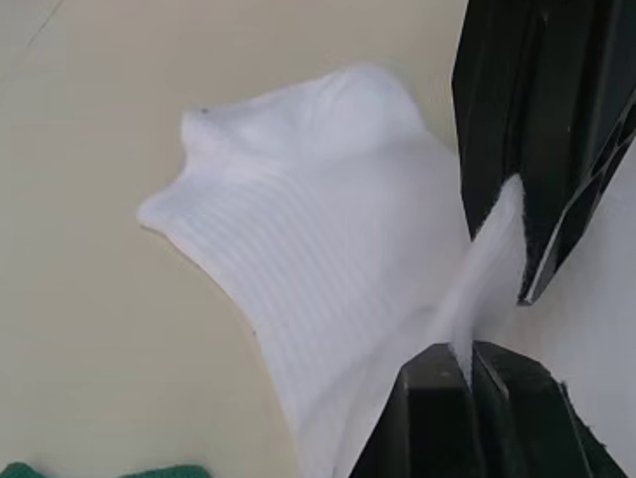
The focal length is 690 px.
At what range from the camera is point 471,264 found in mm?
111

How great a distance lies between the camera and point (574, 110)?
0.356 feet

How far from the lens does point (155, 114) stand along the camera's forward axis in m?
0.303

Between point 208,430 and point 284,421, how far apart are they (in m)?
0.023

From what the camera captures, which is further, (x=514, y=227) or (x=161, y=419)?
(x=161, y=419)

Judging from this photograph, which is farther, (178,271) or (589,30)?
(178,271)

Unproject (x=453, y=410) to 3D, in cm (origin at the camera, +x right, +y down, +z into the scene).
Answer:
(1.5, 1.9, 7.2)

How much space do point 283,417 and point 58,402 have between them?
0.256 ft

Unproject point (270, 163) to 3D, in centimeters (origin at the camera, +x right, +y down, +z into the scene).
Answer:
(-1.6, -2.6, 25.1)

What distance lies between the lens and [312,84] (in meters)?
0.273

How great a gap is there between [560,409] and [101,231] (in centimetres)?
22.1

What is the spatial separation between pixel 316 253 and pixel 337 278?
1.4 cm

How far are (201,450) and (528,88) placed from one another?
0.125m

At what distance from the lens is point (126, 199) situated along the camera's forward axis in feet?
0.889

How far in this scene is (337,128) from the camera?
0.250m

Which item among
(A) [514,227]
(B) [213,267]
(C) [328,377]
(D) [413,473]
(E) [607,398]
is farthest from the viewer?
(B) [213,267]

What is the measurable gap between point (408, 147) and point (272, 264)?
5.9 cm

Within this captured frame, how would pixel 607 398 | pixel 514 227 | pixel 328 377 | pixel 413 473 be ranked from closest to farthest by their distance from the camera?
pixel 413 473 → pixel 514 227 → pixel 607 398 → pixel 328 377

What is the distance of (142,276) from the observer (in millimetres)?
239

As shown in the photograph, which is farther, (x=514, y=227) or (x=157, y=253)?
(x=157, y=253)

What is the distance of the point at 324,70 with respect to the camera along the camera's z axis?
0.909ft

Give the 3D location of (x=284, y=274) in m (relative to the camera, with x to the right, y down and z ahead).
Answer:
(-0.010, 0.011, 0.213)

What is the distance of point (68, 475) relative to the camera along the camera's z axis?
0.642 ft
